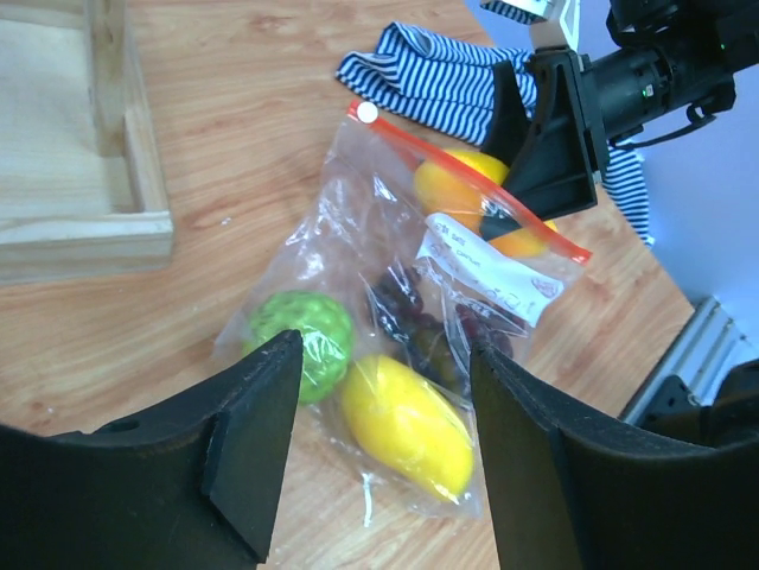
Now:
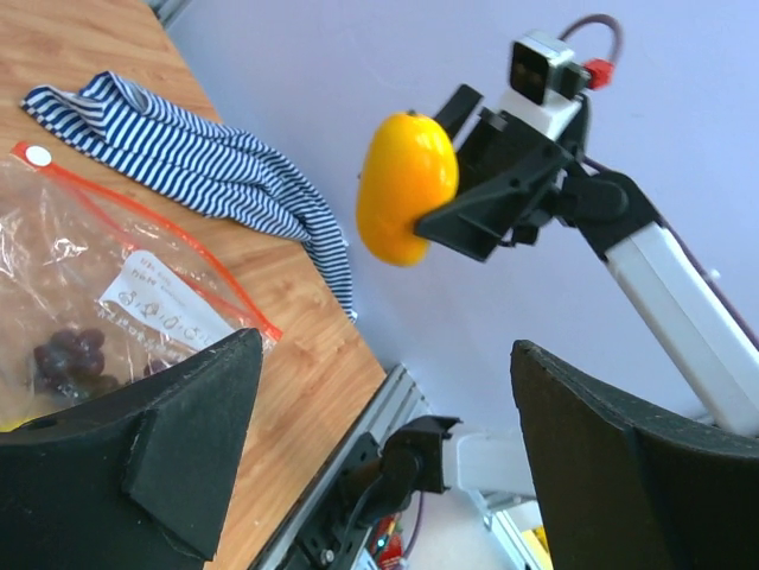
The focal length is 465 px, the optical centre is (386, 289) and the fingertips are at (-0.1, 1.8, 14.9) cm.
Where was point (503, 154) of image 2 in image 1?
out of view
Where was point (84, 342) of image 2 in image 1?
[407, 284]
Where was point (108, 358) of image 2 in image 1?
[425, 296]
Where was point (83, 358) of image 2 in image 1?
[407, 297]
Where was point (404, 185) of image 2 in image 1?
out of view
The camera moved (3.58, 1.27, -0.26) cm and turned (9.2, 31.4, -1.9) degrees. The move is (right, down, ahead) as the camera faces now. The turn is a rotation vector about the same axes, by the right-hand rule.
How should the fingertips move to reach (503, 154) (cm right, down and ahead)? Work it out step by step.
In image 1: out of view, so can't triangulate
Depth ~ 36.0 cm
Right of the camera = (x - centre x) * depth / focal length = (503 - 386) * 36.0 / 465 = 9.1 cm
Down from the camera = (y - centre y) * depth / focal length = (154 - 289) * 36.0 / 465 = -10.5 cm
From the fingertips = (right, down, depth) - fingertips = (9.1, -10.5, 36.0) - (-0.1, 1.8, 14.9) = (9.2, -12.3, 21.1) cm
Is that point where the fingertips would close? no
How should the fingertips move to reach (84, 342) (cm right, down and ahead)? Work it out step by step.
In image 1: (407, 284)
Lens distortion: too large to triangulate
Depth ~ 31.7 cm
Right of the camera ~ -20.9 cm
Down from the camera ~ 3.7 cm
From the fingertips = (right, down, depth) - fingertips = (-20.9, 3.7, 31.7) - (-0.1, 1.8, 14.9) = (-20.8, 1.9, 16.8) cm
Is that point where the fingertips would close? no
